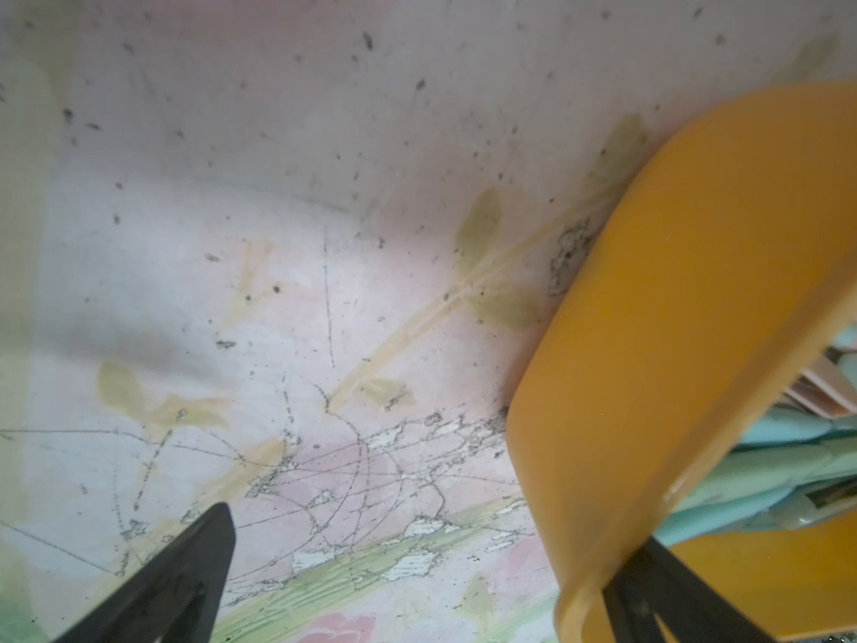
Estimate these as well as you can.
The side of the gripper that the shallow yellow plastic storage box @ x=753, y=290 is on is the right.
